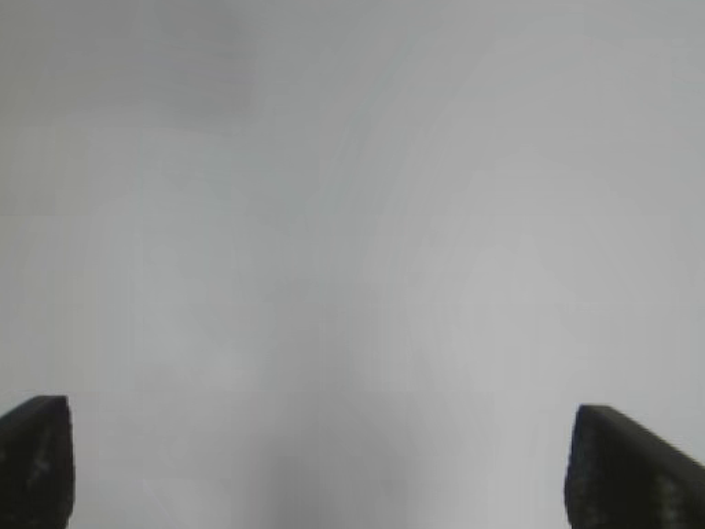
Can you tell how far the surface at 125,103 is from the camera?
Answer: 289 millimetres
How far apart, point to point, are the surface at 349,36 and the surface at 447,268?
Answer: 107 millimetres
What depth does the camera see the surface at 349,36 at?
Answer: 288 millimetres
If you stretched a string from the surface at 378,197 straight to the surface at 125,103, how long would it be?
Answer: 112 millimetres
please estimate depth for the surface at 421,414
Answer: 326 millimetres
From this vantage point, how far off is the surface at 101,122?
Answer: 290 millimetres
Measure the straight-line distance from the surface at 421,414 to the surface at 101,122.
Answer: 190 millimetres
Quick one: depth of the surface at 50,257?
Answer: 301 millimetres
